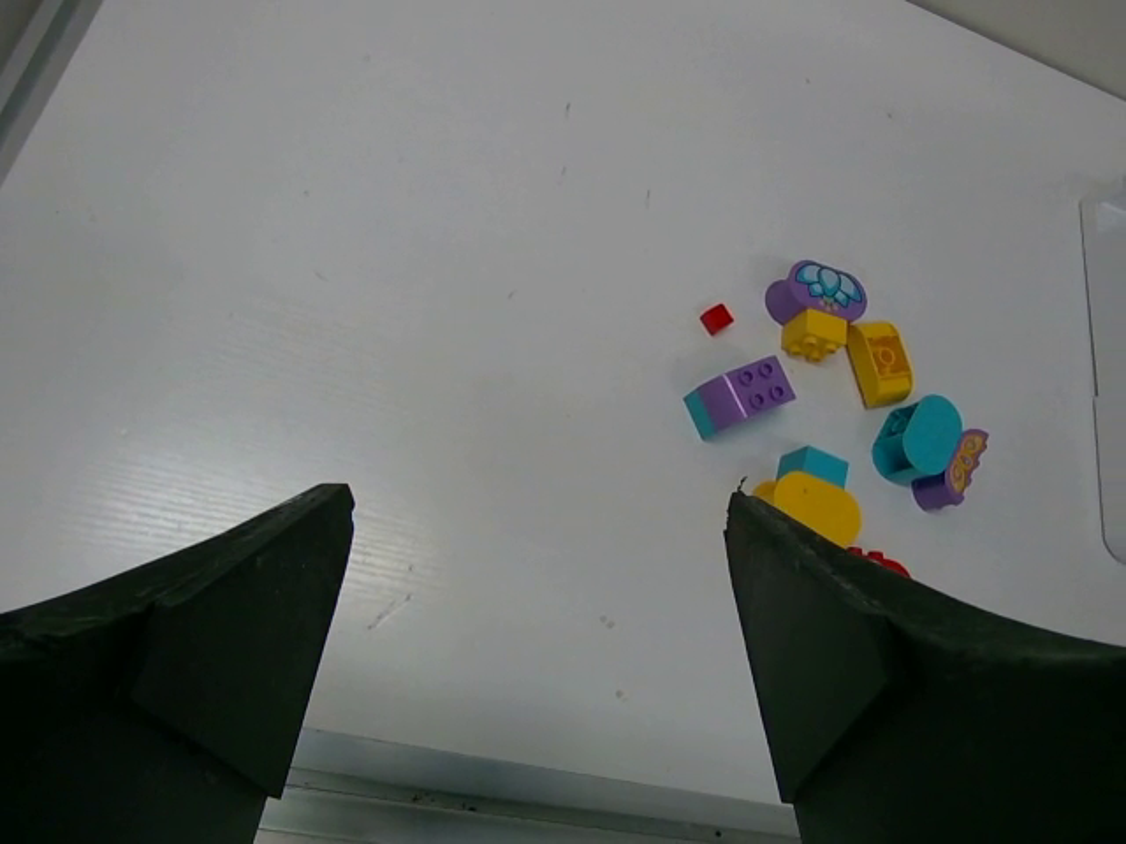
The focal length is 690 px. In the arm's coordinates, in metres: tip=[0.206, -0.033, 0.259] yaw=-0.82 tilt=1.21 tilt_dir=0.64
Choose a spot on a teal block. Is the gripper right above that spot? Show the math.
Teal block: pixel (815, 461)
Where the gripper would land: (419, 591)
Gap right in the image ≈ 0.237 m
Gap up in the image ≈ 0.085 m
Image right, in the arm's axes = (cos(yaw), sin(yaw)) = (cos(-0.82), sin(-0.82)) = (0.682, -0.731)
Image up, in the arm's axes = (-sin(yaw), cos(yaw)) = (0.731, 0.682)
Move = gap right · image right + gap up · image up = 0.237 · (0.682, -0.731) + 0.085 · (0.731, 0.682) = (0.224, -0.115) m
Target = tip + move = (0.206, -0.033) + (0.224, -0.115) = (0.430, -0.148) m
Distance to move = √(0.224² + (-0.115)²) = 0.252 m
Lined up (within 0.02 m)? 0.252 ≥ 0.02, so no
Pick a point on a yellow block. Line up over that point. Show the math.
Yellow block: pixel (877, 352)
Where the gripper would land: (419, 591)
Gap right in the image ≈ 0.305 m
Gap up in the image ≈ 0.174 m
Image right, in the arm's axes = (cos(yaw), sin(yaw)) = (cos(-0.82), sin(-0.82)) = (0.682, -0.731)
Image up, in the arm's axes = (-sin(yaw), cos(yaw)) = (0.731, 0.682)
Move = gap right · image right + gap up · image up = 0.305 · (0.682, -0.731) + 0.174 · (0.731, 0.682) = (0.335, -0.104) m
Target = tip + move = (0.206, -0.033) + (0.335, -0.104) = (0.541, -0.137) m
Distance to move = √(0.335² + (-0.104)²) = 0.351 m
Lined up to begin with (within 0.02 m)? 0.351 ≥ 0.02, so no
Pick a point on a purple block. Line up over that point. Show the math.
Purple block: pixel (815, 285)
Where the gripper would land: (419, 591)
Gap right in the image ≈ 0.250 m
Gap up in the image ≈ 0.212 m
Image right, in the arm's axes = (cos(yaw), sin(yaw)) = (cos(-0.82), sin(-0.82)) = (0.682, -0.731)
Image up, in the arm's axes = (-sin(yaw), cos(yaw)) = (0.731, 0.682)
Move = gap right · image right + gap up · image up = 0.250 · (0.682, -0.731) + 0.212 · (0.731, 0.682) = (0.325, -0.038) m
Target = tip + move = (0.206, -0.033) + (0.325, -0.038) = (0.531, -0.071) m
Distance to move = √(0.325² + (-0.038)²) = 0.327 m
Lined up to begin with (within 0.02 m)? 0.327 ≥ 0.02, so no
